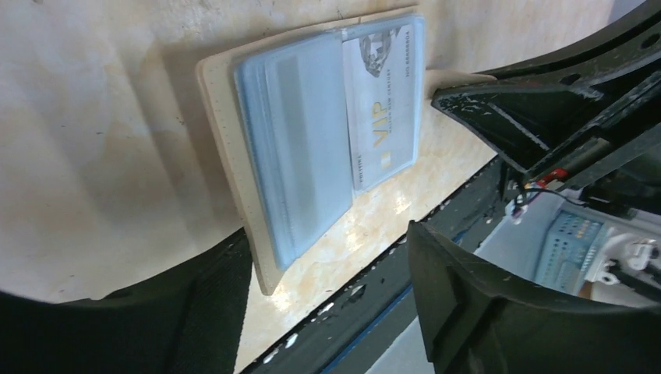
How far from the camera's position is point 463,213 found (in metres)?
0.363

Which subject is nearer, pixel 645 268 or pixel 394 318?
pixel 394 318

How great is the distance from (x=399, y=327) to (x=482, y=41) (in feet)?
0.891

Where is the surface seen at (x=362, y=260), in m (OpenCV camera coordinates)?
(0.020, 0.056, 0.257)

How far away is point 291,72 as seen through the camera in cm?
13.0

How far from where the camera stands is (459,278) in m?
0.091

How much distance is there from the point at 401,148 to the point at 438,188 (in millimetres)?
102

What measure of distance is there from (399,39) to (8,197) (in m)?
0.180

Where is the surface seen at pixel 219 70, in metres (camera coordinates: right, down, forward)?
(-0.037, -0.037, 0.107)

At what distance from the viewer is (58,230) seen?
113 mm

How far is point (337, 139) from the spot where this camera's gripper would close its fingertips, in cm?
4.9

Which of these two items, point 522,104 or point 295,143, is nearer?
point 295,143

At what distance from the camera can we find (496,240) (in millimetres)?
477

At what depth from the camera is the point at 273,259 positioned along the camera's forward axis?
15.0 centimetres

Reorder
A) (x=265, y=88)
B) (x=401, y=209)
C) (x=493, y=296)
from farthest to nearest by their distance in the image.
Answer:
(x=401, y=209), (x=265, y=88), (x=493, y=296)

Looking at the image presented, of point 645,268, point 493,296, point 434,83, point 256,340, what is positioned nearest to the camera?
point 493,296

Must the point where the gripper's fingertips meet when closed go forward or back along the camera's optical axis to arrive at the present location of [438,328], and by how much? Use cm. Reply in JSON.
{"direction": "back", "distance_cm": 4.2}

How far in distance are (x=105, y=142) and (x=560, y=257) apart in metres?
0.858

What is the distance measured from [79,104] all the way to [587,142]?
232mm

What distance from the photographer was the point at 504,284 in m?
0.086

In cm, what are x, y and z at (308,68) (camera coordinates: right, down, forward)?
(-1.1, -4.8, 13.7)

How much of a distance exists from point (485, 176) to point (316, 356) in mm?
258

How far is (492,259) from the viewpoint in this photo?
0.498 metres

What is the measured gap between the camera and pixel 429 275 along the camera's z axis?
11.9cm

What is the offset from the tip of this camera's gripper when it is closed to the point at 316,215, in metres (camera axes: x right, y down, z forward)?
(-0.010, -0.005, 0.019)

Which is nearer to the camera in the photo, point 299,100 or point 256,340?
point 299,100

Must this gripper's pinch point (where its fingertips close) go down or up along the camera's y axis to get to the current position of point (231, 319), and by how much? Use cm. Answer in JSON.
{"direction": "down", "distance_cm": 2.4}
